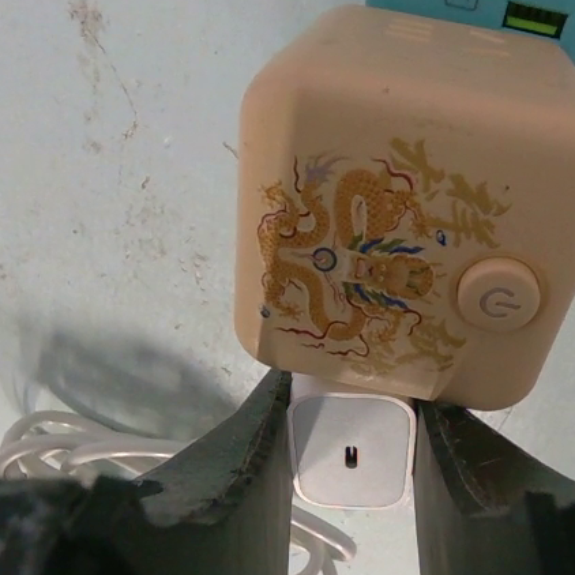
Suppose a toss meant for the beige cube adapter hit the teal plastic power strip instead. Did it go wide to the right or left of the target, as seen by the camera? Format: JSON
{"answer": "right"}
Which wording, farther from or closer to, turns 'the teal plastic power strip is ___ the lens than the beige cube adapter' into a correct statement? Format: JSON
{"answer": "farther from"}
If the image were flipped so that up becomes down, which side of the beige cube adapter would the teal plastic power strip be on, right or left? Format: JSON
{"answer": "right"}
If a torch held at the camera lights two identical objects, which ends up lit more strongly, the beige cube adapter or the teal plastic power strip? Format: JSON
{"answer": "the beige cube adapter"}
